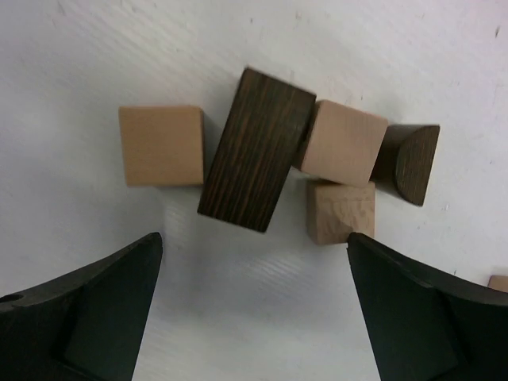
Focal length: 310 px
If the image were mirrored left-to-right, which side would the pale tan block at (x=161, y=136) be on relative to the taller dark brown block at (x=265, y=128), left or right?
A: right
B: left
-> A
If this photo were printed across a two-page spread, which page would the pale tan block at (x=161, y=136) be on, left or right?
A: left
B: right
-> A
